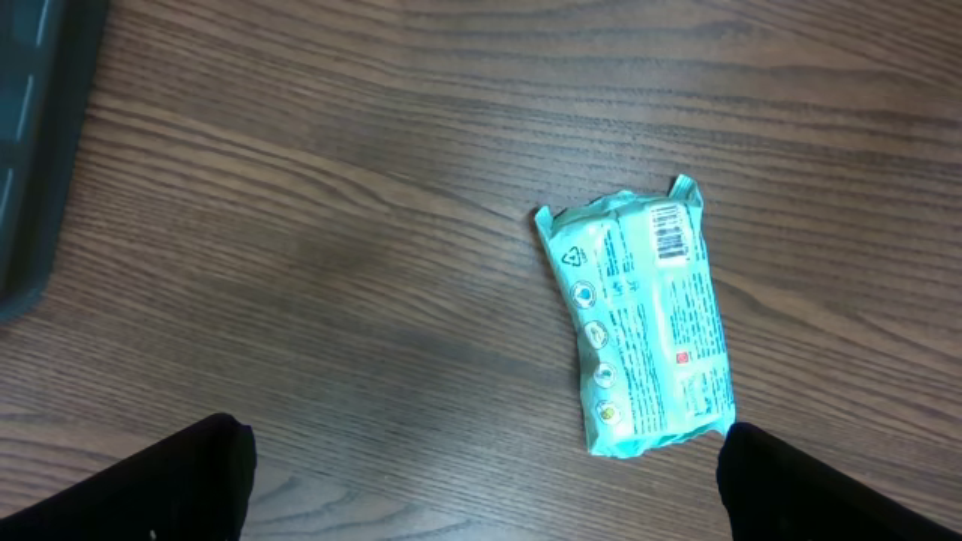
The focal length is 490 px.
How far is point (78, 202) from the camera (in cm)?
23.4
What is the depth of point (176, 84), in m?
0.230
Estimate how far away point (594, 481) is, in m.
0.259
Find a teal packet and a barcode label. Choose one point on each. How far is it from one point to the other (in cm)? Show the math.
Teal packet: pixel (626, 250), depth: about 22.3 cm
Barcode label: pixel (669, 217), depth: about 22.4 cm
Offset across the image: about 2.5 cm
Depth offset = 22.4 - 22.3 = 0.1 cm
Straight-line distance = sqrt(offset across the image^2 + depth offset^2) = sqrt(2.5^2 + 0.1^2) = 2.5 cm
